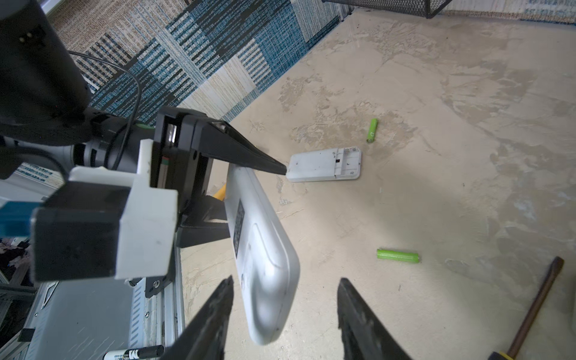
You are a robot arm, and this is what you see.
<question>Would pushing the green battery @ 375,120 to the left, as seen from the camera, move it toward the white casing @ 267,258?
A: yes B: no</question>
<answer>A</answer>
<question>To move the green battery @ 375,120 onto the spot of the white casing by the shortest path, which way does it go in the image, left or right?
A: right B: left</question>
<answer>B</answer>
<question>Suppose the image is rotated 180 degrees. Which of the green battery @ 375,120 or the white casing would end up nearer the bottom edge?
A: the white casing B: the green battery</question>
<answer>B</answer>
